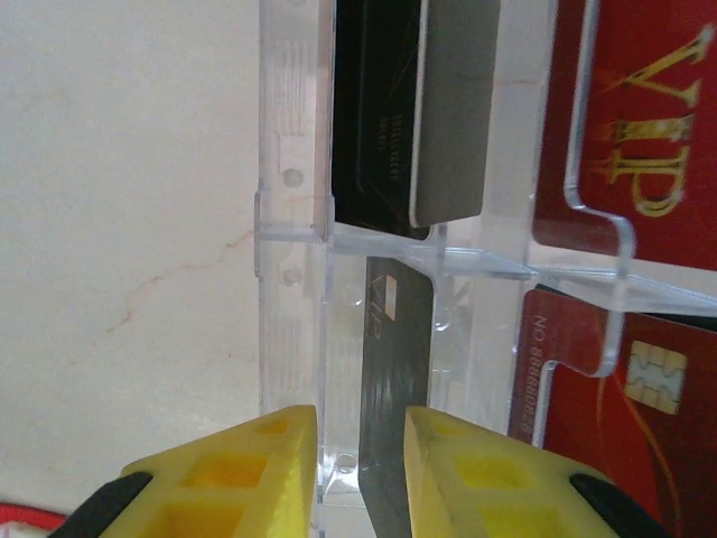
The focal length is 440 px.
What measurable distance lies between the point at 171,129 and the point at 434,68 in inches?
4.31

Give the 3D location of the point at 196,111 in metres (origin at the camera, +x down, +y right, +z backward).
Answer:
(-0.057, -0.057, -0.157)

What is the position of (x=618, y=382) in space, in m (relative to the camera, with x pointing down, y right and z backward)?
(0.020, 0.046, -0.077)

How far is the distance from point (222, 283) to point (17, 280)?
82 millimetres

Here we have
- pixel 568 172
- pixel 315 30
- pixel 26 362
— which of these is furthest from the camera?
pixel 26 362

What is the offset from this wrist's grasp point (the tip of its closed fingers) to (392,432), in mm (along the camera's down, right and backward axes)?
(8, 8, -19)

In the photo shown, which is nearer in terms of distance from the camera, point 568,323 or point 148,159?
point 568,323

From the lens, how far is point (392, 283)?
11.3cm

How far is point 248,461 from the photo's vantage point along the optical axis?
0.237ft

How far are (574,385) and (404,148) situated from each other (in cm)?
5.8

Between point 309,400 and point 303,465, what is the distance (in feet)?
0.336

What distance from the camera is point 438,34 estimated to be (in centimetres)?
8.6

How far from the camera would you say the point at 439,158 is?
9.1cm

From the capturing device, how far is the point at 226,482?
0.074 m

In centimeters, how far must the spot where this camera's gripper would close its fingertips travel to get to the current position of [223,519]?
3.9

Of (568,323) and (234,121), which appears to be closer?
(568,323)

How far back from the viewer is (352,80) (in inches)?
4.50

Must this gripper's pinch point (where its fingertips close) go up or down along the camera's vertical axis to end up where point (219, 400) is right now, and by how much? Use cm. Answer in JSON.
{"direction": "down", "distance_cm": 2.0}

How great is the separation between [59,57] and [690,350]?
201 millimetres

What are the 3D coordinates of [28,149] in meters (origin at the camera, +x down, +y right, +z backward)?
(-0.044, -0.122, -0.162)

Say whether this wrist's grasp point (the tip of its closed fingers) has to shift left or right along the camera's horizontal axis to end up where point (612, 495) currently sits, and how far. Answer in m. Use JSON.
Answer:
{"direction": "right", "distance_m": 0.034}

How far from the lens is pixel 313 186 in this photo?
0.523 feet

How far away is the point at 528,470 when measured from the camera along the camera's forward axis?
67 mm

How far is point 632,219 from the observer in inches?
3.00

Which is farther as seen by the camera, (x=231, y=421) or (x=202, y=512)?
(x=231, y=421)

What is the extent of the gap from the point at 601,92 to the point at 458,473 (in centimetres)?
7.0

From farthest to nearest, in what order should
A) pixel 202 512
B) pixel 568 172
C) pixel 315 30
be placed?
pixel 315 30 → pixel 568 172 → pixel 202 512
